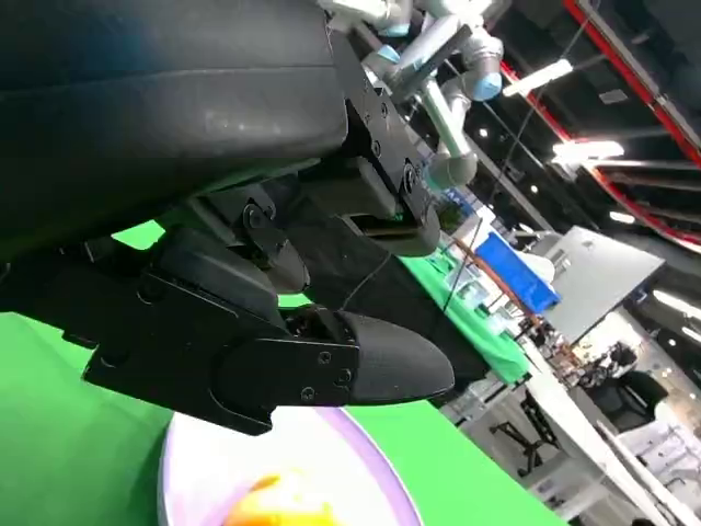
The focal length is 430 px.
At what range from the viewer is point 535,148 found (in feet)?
19.253

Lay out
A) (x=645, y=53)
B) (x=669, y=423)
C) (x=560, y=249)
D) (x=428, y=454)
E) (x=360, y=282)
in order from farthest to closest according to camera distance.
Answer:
(x=669, y=423) → (x=645, y=53) → (x=560, y=249) → (x=360, y=282) → (x=428, y=454)

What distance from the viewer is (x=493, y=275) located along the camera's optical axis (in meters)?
1.105

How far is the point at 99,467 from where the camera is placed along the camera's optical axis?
7.55 inches

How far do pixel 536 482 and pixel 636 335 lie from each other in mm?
5257

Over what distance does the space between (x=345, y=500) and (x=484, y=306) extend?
848mm

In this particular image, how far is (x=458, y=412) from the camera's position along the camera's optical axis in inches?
41.51

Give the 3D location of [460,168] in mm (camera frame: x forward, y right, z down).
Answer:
(1615, 389, -362)

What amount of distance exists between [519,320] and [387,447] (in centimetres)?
77.3

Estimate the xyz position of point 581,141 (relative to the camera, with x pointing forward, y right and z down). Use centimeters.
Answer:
(573.3, 300.6, -164.9)

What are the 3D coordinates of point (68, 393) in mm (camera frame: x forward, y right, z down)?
(208, -140, 63)

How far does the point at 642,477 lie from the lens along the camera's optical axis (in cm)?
178.8

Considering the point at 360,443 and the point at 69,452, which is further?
the point at 360,443

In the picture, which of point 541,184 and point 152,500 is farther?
point 541,184

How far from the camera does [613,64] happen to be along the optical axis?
4.261 metres

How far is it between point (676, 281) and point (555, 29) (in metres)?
3.527

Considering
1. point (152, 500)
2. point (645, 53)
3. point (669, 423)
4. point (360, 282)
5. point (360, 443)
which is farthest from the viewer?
point (669, 423)

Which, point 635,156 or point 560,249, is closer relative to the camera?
point 560,249

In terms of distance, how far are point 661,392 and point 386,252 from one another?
3.029 m

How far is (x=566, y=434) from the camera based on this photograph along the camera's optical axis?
3.527 feet

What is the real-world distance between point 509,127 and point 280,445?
6232 mm

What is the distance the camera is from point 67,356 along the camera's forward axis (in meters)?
0.223

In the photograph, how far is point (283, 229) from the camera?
0.983 metres
